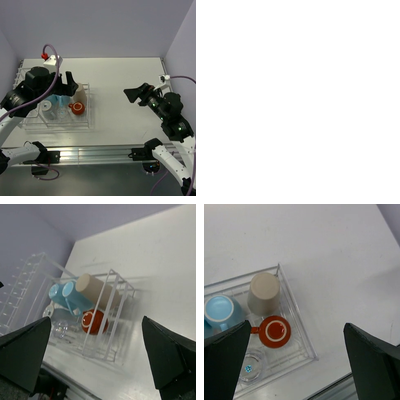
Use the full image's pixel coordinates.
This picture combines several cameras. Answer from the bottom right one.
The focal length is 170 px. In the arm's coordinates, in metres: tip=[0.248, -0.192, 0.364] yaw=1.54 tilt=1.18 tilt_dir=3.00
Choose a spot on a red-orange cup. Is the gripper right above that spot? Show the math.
Red-orange cup: pixel (274, 331)
Where the gripper would land: (272, 342)
Gap right in the picture ≈ 0.005 m
Gap up in the picture ≈ 0.025 m
Picture right, in the arm's axes = (cos(yaw), sin(yaw)) = (cos(1.54), sin(1.54)) = (0.031, 1.000)
Picture up, in the arm's axes = (-sin(yaw), cos(yaw)) = (-1.000, 0.031)
Move = gap right × picture right + gap up × picture up = 0.005 × (0.031, 1.000) + 0.025 × (-1.000, 0.031) = (-0.025, 0.006) m
Target = tip + move = (0.248, -0.192) + (-0.025, 0.006) = (0.223, -0.186) m
Length of the move = √((-0.025)² + 0.006²) = 0.026 m
Lined up (within 0.02 m)? 0.026 ≥ 0.02, so no
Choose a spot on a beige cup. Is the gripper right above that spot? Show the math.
Beige cup: pixel (263, 292)
Where the gripper would land: (272, 342)
Gap right in the picture ≈ -0.030 m
Gap up in the picture ≈ 0.094 m
Picture right, in the arm's axes = (cos(yaw), sin(yaw)) = (cos(1.54), sin(1.54)) = (0.031, 1.000)
Picture up, in the arm's axes = (-sin(yaw), cos(yaw)) = (-1.000, 0.031)
Move = gap right × picture right + gap up × picture up = -0.030 × (0.031, 1.000) + 0.094 × (-1.000, 0.031) = (-0.095, -0.027) m
Target = tip + move = (0.248, -0.192) + (-0.095, -0.027) = (0.153, -0.219) m
Length of the move = √((-0.095)² + (-0.027)²) = 0.099 m
Lined up (within 0.02 m)? 0.099 ≥ 0.02, so no
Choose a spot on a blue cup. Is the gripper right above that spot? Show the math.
Blue cup: pixel (219, 308)
Where the gripper would land: (272, 342)
Gap right in the picture ≈ -0.115 m
Gap up in the picture ≈ 0.058 m
Picture right, in the arm's axes = (cos(yaw), sin(yaw)) = (cos(1.54), sin(1.54)) = (0.031, 1.000)
Picture up, in the arm's axes = (-sin(yaw), cos(yaw)) = (-1.000, 0.031)
Move = gap right × picture right + gap up × picture up = -0.115 × (0.031, 1.000) + 0.058 × (-1.000, 0.031) = (-0.062, -0.113) m
Target = tip + move = (0.248, -0.192) + (-0.062, -0.113) = (0.186, -0.305) m
Length of the move = √((-0.062)² + (-0.113)²) = 0.129 m
Lined up (within 0.02 m)? 0.129 ≥ 0.02, so no
